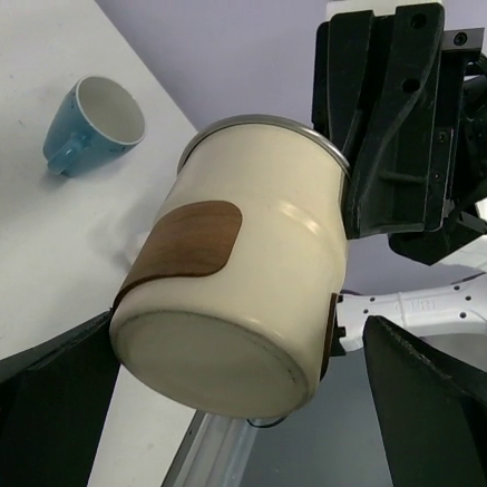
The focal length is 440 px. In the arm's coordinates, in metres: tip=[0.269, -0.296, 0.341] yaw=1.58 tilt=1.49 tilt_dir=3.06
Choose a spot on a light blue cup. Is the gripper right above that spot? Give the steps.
Light blue cup: at (104, 105)
Where the gripper would land: (242, 322)
Offset right in the image ≈ 0.007 m (measured in the arm's xy plane; from this camera angle, the point appears left of the landing spot)
Offset up in the image ≈ 0.341 m
Image right, in the arm's axes = (cos(yaw), sin(yaw)) = (cos(1.58), sin(1.58)) = (-0.009, 1.000)
Image up, in the arm's axes = (-sin(yaw), cos(yaw)) = (-1.000, -0.009)
Move = offset right × image right + offset up × image up = 0.007 × (-0.009, 1.000) + 0.341 × (-1.000, -0.009) = (-0.341, 0.004) m
Goal = tip + move = (0.269, -0.296) + (-0.341, 0.004) = (-0.072, -0.292) m
Distance to move = √((-0.341)² + 0.004²) = 0.341 m
Lined up (within 0.02 m)? 0.341 ≥ 0.02, so no
